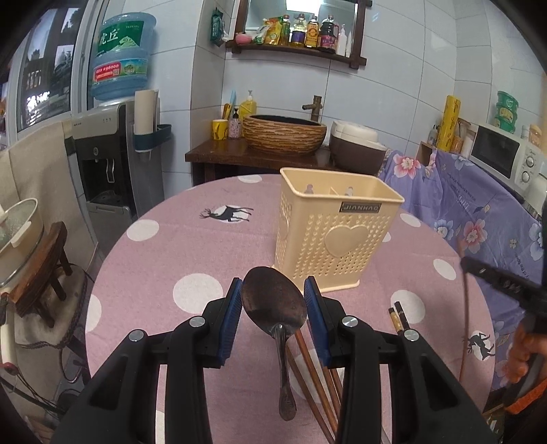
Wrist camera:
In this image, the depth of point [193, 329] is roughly 0.067 meters.
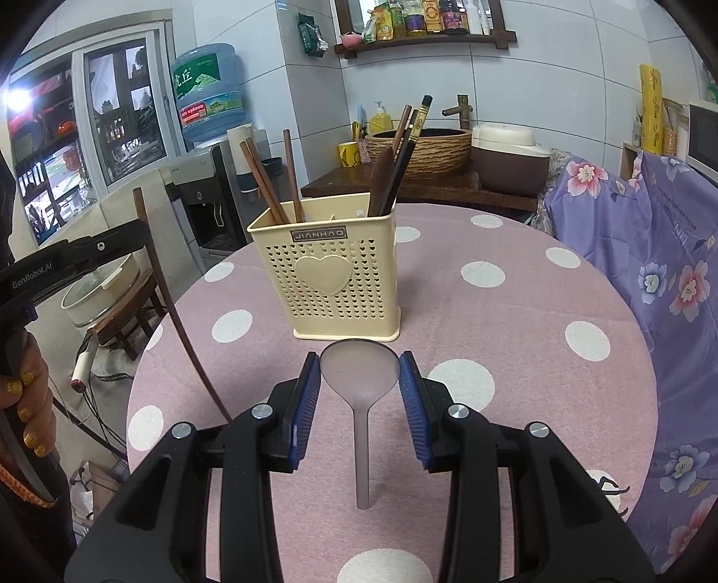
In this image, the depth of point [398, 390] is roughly 0.261 meters.
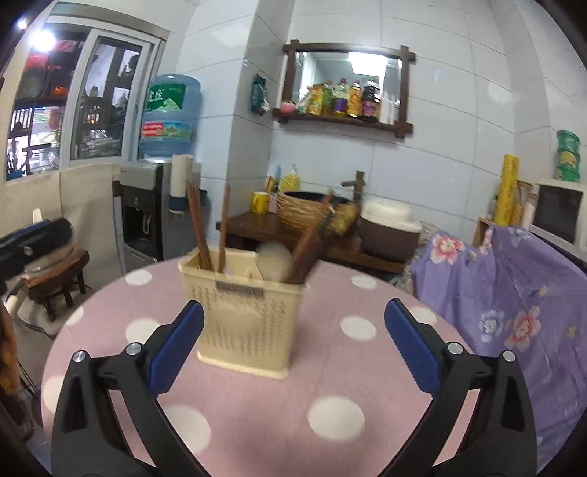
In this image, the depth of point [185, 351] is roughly 0.083 meters.
